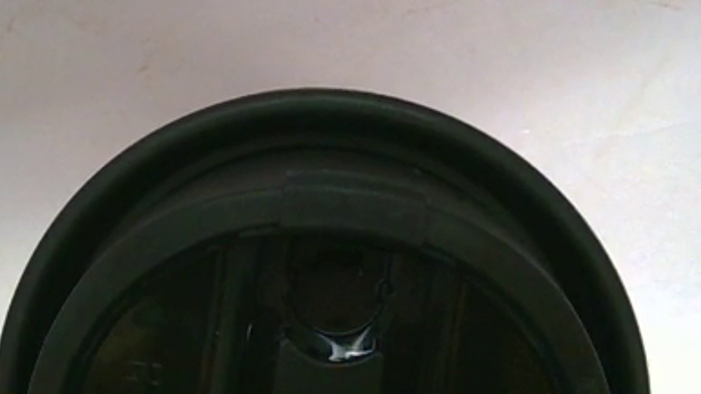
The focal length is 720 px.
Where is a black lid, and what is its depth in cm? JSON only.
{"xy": [302, 353], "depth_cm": 8.1}
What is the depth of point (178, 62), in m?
0.21
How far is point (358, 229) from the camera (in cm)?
7.5
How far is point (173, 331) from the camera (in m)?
0.08
